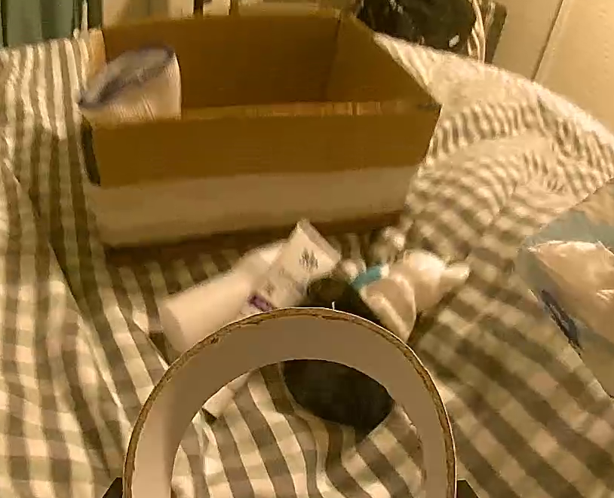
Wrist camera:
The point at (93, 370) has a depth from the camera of 0.202 meters.
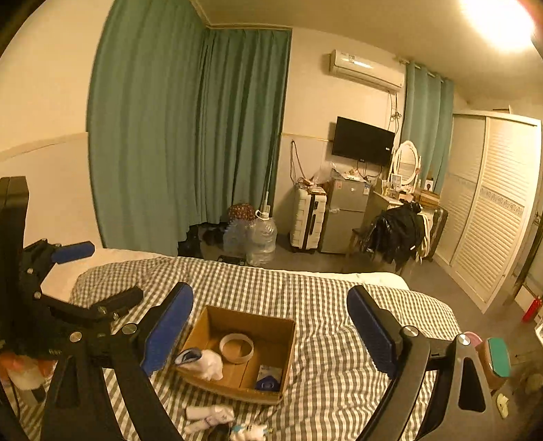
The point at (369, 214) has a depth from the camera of 2.091 meters.
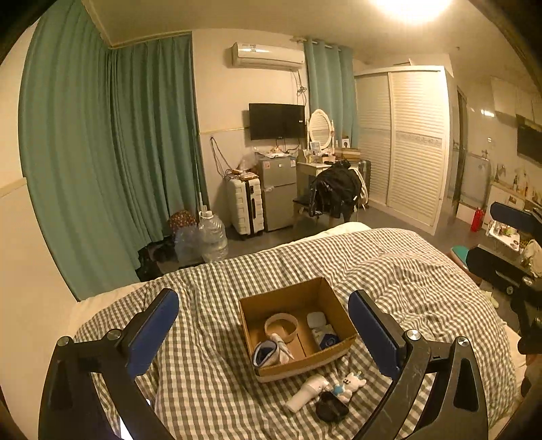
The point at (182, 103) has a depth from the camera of 1.803 meters.
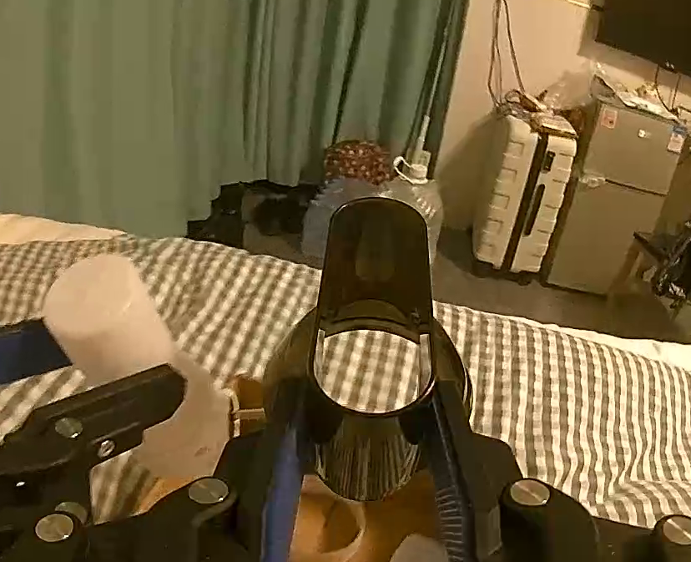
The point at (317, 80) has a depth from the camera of 2.226 meters.
